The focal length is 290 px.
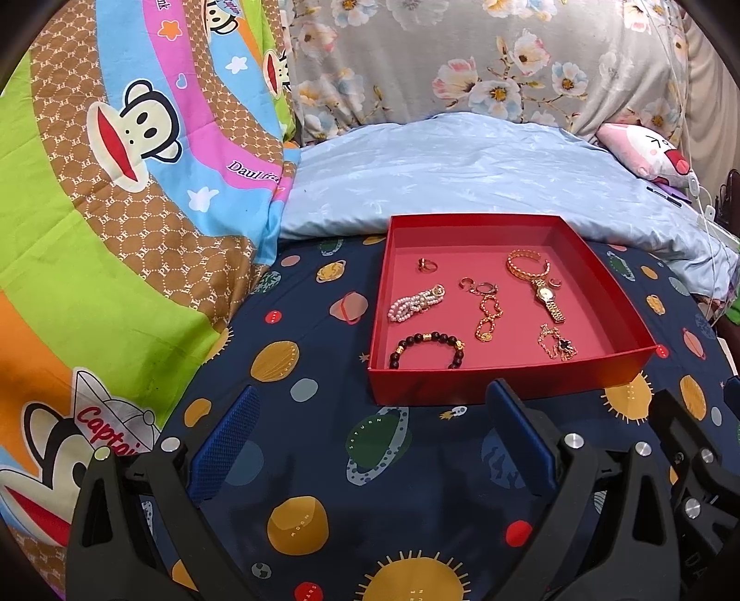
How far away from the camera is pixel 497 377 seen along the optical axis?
17.1 cm

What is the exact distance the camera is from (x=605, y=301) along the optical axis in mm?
223

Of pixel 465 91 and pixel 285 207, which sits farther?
pixel 465 91

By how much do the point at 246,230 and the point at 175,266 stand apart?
0.11 metres

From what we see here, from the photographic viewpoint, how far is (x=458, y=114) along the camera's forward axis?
90.2 cm

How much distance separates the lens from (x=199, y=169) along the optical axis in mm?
410

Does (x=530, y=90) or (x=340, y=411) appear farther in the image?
(x=530, y=90)

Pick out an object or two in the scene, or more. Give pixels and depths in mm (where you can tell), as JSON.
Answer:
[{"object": "little ring", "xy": [426, 264]}, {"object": "dark clover charm", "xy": [565, 344], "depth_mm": 218}, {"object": "navy planet-print bedsheet", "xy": [324, 463], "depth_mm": 181}, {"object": "bright cartoon-monkey blanket", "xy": [116, 185]}, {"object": "twisty gold chain", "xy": [488, 317]}, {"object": "gold link-band watch", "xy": [546, 296]}]

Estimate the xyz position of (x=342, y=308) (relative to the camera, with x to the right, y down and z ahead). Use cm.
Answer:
(-3.0, 0.8, 30.8)

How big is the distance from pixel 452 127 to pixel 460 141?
0.568 ft

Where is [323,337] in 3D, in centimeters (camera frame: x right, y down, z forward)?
(-4.6, 3.7, 27.9)

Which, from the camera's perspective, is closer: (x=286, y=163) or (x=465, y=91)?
(x=286, y=163)

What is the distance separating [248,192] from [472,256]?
1.245 feet

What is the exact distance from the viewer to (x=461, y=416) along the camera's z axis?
0.640 feet

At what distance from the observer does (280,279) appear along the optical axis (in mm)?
380

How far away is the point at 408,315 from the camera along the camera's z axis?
0.915 ft

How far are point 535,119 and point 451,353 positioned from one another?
3.781 ft

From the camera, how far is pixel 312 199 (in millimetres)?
467
